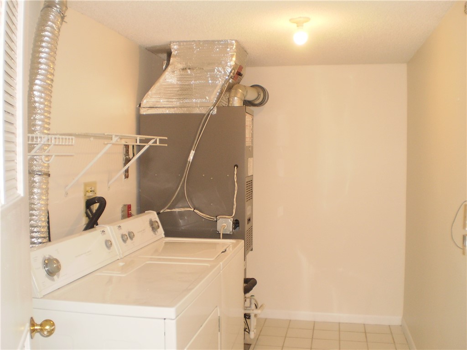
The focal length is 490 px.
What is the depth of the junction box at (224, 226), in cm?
320.0
